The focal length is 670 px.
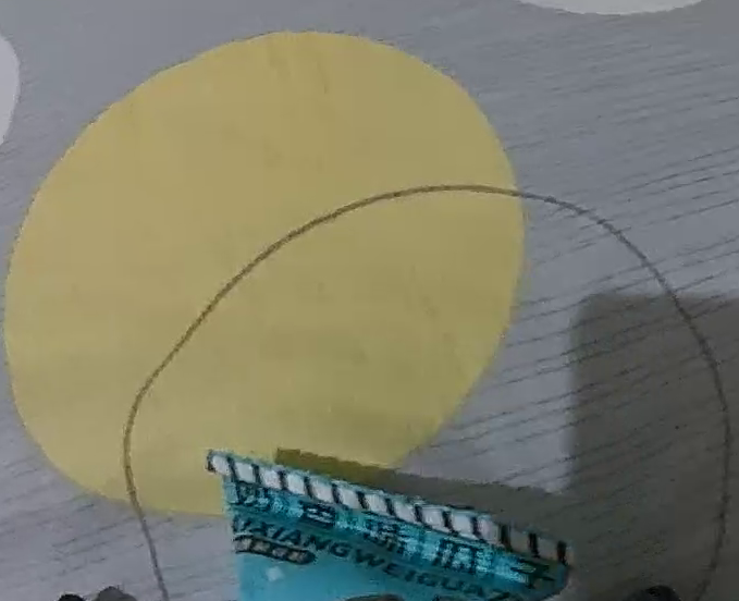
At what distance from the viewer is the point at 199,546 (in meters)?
0.107

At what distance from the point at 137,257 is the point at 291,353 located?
0.134 feet

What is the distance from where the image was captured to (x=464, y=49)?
0.150m

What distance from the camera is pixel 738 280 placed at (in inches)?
4.68

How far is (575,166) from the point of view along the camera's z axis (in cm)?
13.3

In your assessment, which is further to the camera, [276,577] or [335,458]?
[335,458]

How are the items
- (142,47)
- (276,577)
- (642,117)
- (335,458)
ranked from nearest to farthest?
(276,577), (335,458), (642,117), (142,47)

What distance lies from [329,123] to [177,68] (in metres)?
0.046

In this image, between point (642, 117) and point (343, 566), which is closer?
point (343, 566)

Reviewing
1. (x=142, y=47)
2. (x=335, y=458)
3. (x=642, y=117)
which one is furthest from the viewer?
(x=142, y=47)

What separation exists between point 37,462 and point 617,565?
10.9cm

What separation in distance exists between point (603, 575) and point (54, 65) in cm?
18.1

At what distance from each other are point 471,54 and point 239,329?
83 mm

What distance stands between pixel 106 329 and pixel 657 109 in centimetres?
12.7

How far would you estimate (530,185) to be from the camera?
131mm

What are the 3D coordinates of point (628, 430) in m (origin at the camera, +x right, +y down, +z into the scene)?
(0.045, 0.021, 0.108)

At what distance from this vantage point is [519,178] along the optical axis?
0.434 ft

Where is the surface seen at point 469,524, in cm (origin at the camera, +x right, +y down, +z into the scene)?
(1.3, 2.9, 8.4)

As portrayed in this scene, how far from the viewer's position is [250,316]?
0.408 feet

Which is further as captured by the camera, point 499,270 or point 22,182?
point 22,182

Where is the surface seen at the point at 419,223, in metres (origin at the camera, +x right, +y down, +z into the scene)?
(0.010, -0.015, 0.130)

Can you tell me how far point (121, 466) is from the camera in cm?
11.4

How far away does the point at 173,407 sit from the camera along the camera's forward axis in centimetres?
11.8
